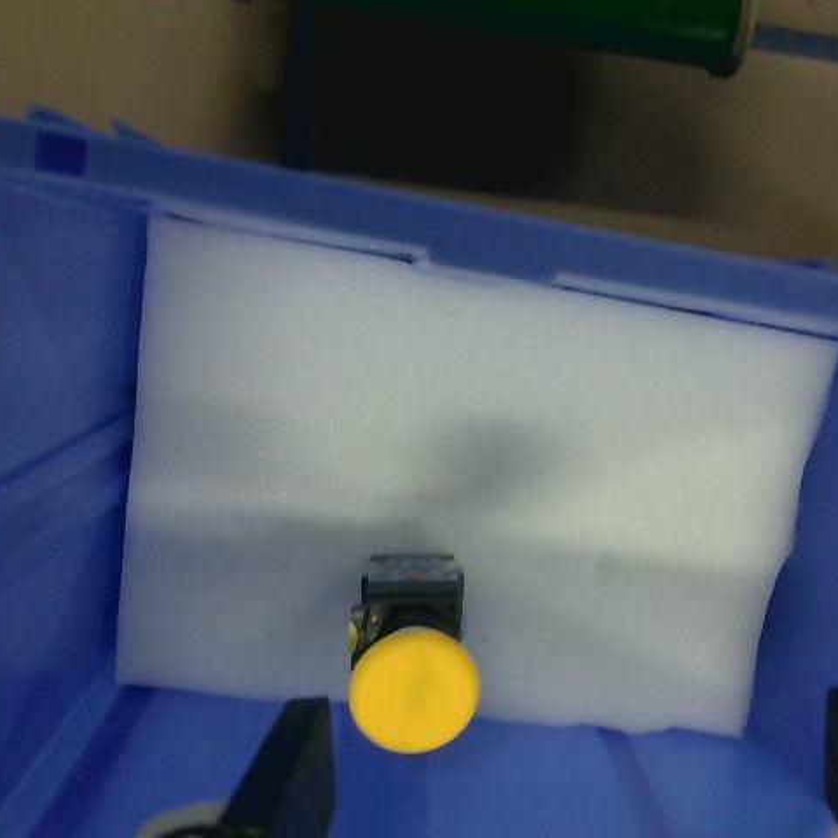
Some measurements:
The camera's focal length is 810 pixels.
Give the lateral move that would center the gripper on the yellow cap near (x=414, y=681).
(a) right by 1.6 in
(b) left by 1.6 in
(b) left by 1.6 in
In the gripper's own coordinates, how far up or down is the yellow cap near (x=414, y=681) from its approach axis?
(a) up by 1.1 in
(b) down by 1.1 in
(b) down by 1.1 in
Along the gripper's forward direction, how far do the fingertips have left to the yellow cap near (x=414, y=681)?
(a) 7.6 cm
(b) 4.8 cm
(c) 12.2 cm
(a) 7.6 cm
